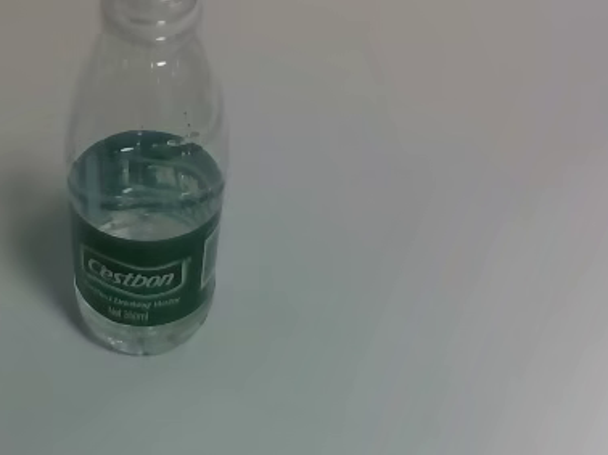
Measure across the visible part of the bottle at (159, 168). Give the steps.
Actual span ≈ 5.7 cm
Opposite edges: (68, 168), (225, 168)
Span in the image = 225 - 68 = 157 px
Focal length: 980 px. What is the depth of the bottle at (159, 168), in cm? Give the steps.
Depth = focal length × actual span / span in the image = 980 × 5.7 / 157 = 35.6 cm
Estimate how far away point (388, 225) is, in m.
0.479
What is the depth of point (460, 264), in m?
0.466
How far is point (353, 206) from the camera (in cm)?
48.6
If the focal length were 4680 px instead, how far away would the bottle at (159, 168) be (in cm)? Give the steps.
Depth = focal length × actual span / span in the image = 4680 × 5.7 / 157 = 169.9 cm
